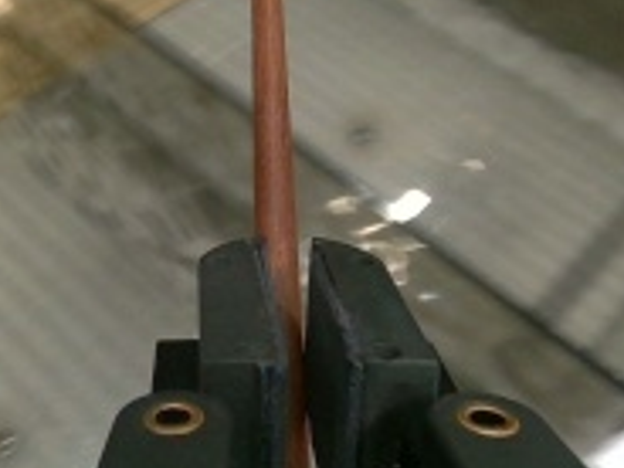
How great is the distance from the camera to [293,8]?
34.1 cm

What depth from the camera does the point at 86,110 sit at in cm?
21.2

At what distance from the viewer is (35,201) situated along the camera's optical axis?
0.870 feet

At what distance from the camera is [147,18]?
0.33m

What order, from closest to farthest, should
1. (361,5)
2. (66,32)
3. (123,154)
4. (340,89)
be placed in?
(123,154) → (66,32) → (340,89) → (361,5)

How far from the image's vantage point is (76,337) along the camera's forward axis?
0.24m

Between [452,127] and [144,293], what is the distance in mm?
144

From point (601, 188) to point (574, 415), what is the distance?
0.452 feet

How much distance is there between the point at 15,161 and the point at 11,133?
1.2cm

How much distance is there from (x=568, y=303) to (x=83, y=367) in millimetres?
168

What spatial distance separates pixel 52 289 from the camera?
0.25 metres

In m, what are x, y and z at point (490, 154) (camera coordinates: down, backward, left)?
(-0.032, -0.305, -0.069)

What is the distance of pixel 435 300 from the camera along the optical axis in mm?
195

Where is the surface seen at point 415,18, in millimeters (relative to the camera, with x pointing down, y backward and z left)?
(-98, -345, -45)

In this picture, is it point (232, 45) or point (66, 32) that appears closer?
point (66, 32)

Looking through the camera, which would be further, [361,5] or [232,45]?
[361,5]

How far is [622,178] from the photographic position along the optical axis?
0.31m

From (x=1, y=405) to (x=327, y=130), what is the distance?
0.534 ft

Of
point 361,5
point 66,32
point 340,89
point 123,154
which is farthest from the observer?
point 361,5

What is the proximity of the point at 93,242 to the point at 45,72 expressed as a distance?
0.07m

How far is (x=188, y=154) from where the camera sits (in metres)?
0.19

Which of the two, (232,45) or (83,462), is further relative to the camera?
(232,45)

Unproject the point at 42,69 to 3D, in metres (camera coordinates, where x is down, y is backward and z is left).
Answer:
(-0.050, -0.217, 0.083)
